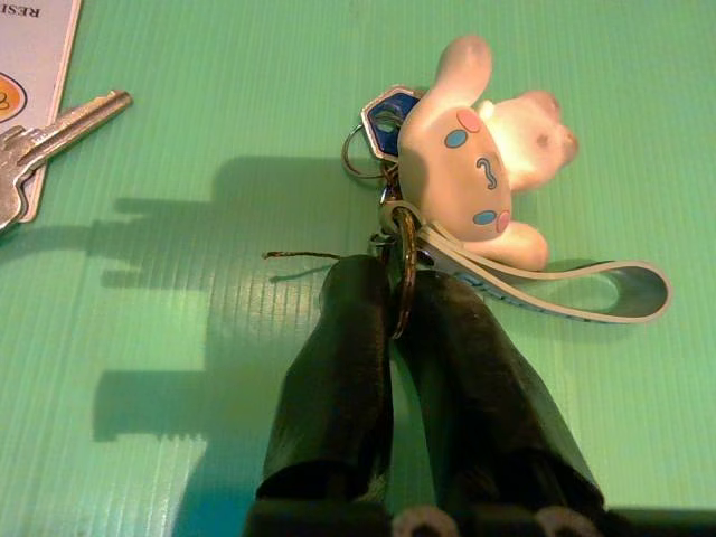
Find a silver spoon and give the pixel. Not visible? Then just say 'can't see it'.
can't see it
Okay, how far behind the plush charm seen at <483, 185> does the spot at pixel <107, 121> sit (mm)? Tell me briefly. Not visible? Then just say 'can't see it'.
23 mm, approximately.
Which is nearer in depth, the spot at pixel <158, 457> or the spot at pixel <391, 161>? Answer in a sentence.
That would be the spot at pixel <158, 457>.
